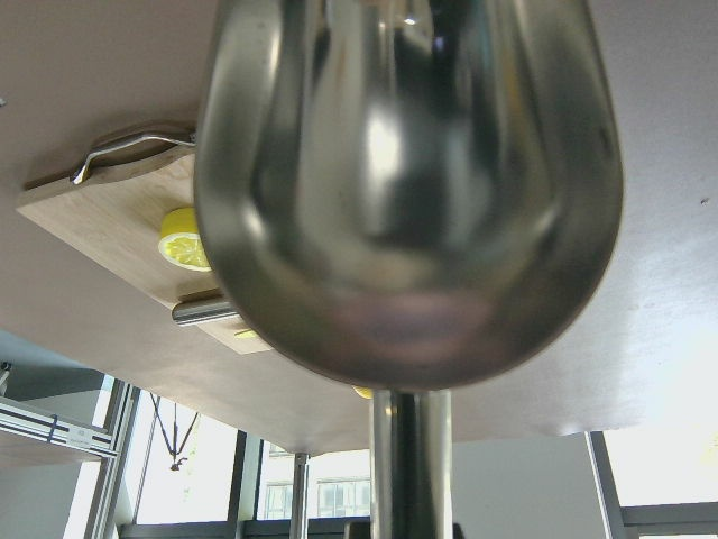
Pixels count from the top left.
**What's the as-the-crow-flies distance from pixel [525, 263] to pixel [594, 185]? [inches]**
0.8 inches

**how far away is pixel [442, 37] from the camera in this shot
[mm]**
71 millimeters

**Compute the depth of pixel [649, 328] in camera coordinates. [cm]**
63.4 centimeters

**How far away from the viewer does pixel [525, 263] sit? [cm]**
8.7 centimeters

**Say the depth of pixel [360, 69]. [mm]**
73 millimeters

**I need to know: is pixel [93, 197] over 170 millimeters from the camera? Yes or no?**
Yes

